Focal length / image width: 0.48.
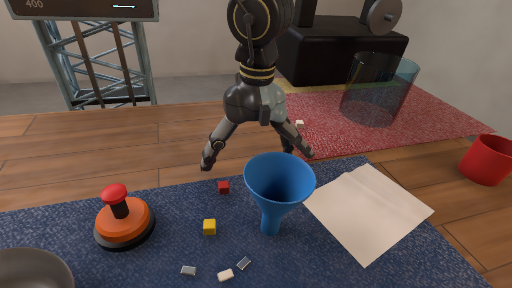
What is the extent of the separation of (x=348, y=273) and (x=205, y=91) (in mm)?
2278

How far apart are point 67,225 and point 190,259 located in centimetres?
21.3

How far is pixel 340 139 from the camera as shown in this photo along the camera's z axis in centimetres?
67.2

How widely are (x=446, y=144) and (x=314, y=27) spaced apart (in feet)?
1.88

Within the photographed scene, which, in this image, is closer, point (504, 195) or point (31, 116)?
point (504, 195)

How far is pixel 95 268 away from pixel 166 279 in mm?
104

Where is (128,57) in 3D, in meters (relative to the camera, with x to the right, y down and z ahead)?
(-1.227, -0.832, 2.434)

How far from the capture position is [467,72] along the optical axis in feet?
7.52

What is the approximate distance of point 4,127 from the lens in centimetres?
60.7

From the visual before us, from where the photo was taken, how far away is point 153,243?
0.40 metres

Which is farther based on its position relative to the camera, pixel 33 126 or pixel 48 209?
pixel 33 126

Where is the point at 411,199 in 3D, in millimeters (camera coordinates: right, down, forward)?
(318, 114, 518)

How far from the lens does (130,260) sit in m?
0.37

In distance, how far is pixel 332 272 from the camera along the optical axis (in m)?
0.38

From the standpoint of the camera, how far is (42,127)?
619 millimetres

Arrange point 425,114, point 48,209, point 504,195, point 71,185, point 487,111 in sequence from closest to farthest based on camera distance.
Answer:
point 48,209
point 71,185
point 504,195
point 425,114
point 487,111

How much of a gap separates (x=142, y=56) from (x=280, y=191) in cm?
84.7

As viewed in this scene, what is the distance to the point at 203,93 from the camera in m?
2.42

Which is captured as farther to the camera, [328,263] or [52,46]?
[52,46]

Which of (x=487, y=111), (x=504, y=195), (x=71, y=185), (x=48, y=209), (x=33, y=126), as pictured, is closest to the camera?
(x=48, y=209)

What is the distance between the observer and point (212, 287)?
1.160ft

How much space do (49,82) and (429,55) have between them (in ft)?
12.25

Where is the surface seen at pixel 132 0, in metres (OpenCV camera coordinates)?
(-0.336, -0.391, 0.689)
